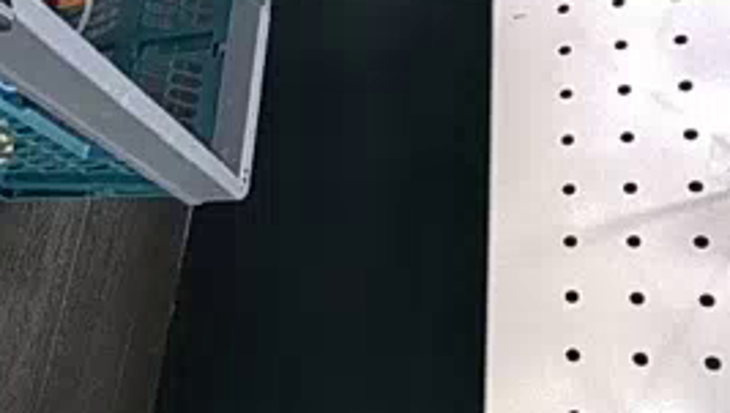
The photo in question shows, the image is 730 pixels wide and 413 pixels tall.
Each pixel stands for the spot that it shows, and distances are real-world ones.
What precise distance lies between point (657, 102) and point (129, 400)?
0.42 metres

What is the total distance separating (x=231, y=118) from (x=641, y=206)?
0.693 ft

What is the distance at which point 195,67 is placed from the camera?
0.32 meters

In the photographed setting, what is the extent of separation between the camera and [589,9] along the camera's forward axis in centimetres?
36.7

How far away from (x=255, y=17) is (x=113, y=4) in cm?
10.3

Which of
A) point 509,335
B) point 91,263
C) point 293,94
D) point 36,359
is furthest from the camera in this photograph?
point 293,94

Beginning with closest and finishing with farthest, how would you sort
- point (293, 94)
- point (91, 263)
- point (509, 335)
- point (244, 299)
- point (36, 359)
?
point (509, 335), point (36, 359), point (91, 263), point (244, 299), point (293, 94)

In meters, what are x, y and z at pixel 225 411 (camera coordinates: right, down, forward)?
(-0.111, 0.163, 0.454)

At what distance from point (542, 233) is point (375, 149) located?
215 mm

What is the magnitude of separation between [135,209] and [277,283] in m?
0.13

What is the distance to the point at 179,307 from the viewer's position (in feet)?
1.65

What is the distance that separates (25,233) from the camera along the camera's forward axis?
363mm

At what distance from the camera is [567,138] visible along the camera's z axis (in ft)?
1.12

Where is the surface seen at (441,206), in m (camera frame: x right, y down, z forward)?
(0.058, 0.001, 0.474)

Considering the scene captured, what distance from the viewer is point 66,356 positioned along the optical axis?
392 mm

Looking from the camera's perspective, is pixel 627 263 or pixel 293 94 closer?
pixel 627 263

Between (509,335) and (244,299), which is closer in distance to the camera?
(509,335)

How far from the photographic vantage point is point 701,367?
281 millimetres

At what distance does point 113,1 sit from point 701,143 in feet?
1.10

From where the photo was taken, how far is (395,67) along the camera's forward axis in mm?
533

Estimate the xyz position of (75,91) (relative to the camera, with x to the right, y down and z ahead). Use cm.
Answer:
(-9.3, -3.7, 18.4)

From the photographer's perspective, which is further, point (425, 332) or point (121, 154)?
point (425, 332)

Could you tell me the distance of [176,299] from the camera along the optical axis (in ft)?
1.66
